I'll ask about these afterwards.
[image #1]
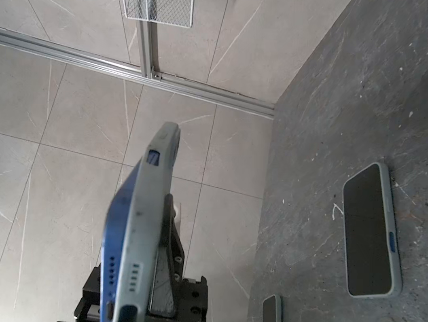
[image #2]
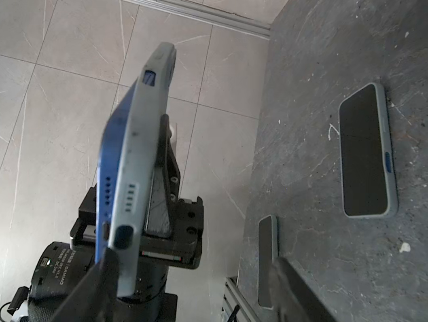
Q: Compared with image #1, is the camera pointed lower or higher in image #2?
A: Lower.
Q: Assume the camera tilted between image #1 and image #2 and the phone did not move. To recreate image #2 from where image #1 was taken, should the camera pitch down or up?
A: Down.
